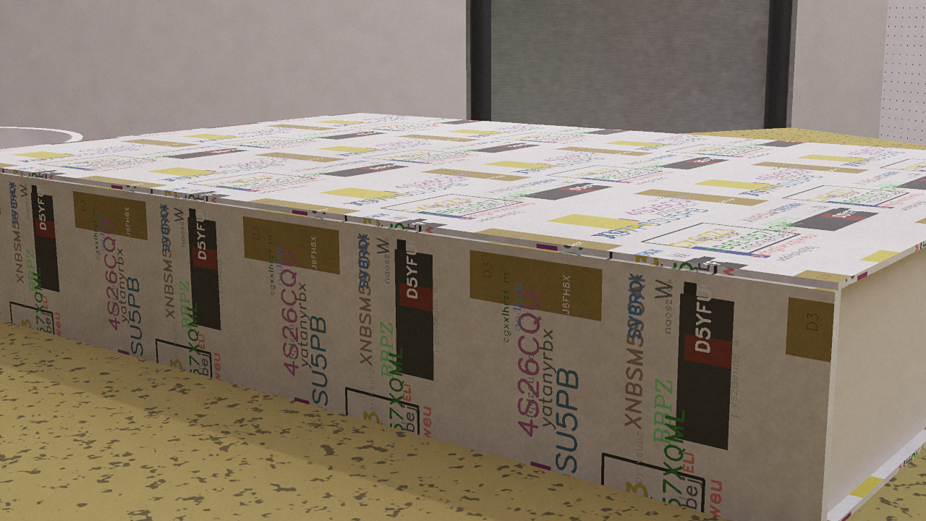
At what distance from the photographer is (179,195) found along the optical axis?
221 millimetres

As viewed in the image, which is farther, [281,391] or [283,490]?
[281,391]

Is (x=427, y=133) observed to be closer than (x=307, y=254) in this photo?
No

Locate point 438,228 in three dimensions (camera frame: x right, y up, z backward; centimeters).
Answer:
(-0.4, 0.5, -18.4)

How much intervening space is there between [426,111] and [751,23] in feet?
5.180

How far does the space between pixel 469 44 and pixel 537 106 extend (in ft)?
0.397

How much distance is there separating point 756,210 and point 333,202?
0.072 metres

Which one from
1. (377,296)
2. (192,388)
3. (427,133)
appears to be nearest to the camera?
(377,296)

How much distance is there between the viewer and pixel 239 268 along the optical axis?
0.212 m

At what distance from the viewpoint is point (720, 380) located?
0.157 metres

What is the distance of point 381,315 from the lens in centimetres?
19.3

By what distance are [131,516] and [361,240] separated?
0.186 feet

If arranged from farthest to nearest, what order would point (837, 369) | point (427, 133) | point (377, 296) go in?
1. point (427, 133)
2. point (377, 296)
3. point (837, 369)

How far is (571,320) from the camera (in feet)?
0.557

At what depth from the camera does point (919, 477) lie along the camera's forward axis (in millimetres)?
174

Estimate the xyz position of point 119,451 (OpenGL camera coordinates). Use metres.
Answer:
(-0.053, -0.030, -0.185)

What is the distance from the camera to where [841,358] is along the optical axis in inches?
6.14

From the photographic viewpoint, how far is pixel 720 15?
1497mm

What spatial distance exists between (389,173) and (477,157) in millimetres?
32

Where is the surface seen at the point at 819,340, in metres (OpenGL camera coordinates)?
(0.044, -0.010, -0.148)

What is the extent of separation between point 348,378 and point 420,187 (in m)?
0.044

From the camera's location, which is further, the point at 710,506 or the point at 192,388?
the point at 192,388

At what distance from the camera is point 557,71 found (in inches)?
61.24
